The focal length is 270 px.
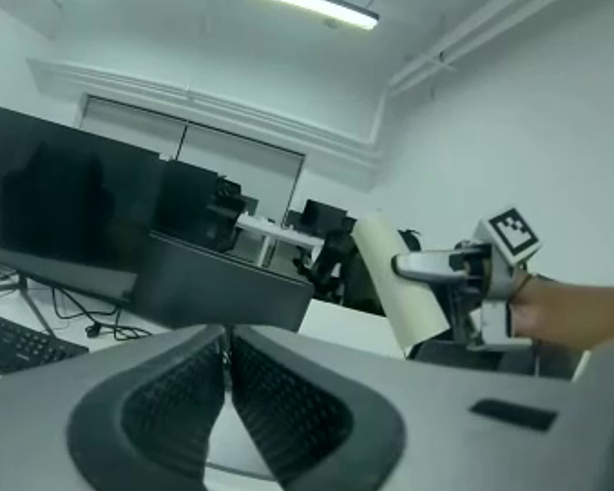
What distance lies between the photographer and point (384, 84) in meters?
3.274

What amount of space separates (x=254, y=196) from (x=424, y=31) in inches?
115.91

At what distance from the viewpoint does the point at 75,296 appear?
1.964 feet

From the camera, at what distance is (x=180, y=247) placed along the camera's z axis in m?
0.647

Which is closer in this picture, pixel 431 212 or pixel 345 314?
pixel 345 314

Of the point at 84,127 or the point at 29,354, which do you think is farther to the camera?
the point at 84,127

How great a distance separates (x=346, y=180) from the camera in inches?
150.34

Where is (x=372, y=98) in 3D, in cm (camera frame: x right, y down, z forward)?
(94.3, -185.7, 334.1)

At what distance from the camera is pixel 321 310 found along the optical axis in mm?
1311

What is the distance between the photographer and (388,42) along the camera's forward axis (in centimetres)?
280.4

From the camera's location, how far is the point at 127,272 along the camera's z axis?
1.753 ft

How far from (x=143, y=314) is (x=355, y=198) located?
3.501 m

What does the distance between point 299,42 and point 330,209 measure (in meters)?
2.252

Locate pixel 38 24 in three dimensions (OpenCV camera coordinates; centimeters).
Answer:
(-377.2, -319.1, 184.8)

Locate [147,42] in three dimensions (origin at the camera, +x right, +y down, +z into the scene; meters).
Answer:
(-2.045, -2.767, 2.607)

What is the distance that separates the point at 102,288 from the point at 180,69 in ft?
11.523

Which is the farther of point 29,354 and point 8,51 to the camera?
point 8,51

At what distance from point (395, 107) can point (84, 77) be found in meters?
4.394

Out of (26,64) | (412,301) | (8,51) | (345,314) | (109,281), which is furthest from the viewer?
(26,64)

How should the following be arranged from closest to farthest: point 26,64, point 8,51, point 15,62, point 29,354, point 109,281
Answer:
point 29,354 < point 109,281 < point 8,51 < point 15,62 < point 26,64

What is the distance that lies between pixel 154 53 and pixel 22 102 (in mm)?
2287

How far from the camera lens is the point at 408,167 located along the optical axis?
3.172 metres

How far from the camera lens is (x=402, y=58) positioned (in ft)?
10.010
